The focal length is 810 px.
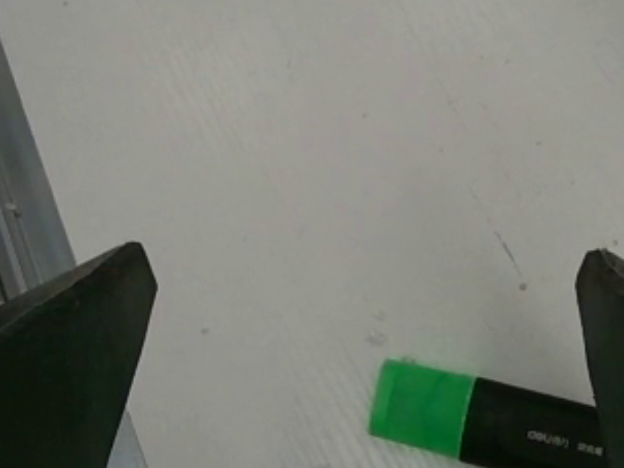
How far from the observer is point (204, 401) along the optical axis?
0.31 m

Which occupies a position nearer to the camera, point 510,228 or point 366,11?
point 510,228

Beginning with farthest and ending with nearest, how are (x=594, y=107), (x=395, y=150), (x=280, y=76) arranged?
(x=280, y=76), (x=395, y=150), (x=594, y=107)

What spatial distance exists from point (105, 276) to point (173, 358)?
0.19 meters

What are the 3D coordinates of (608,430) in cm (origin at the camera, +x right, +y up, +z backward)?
(4.9, -3.2, -13.0)

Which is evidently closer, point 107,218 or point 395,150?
point 395,150

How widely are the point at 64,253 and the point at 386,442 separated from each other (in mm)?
157

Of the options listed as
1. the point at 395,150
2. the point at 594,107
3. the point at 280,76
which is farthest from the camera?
the point at 280,76

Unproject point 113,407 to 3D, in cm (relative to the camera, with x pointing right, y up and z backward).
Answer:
(-3.2, -2.9, -13.9)

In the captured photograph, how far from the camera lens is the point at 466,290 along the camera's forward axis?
0.927 ft

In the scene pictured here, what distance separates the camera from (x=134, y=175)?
0.34 m

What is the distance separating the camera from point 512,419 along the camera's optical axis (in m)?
0.25

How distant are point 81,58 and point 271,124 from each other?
0.334 ft

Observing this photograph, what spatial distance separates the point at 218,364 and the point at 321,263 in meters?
0.05

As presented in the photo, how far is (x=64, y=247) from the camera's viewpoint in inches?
13.66

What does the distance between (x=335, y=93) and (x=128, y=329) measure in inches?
7.52

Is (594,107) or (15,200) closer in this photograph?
(594,107)

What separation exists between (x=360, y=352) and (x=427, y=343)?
2.5cm

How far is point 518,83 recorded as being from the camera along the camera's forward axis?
0.955 ft

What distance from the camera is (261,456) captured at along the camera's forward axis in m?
0.30

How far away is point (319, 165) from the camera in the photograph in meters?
0.31

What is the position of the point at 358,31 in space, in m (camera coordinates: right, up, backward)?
(0.019, 0.081, -0.319)

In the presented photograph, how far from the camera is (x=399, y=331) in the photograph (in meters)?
0.29
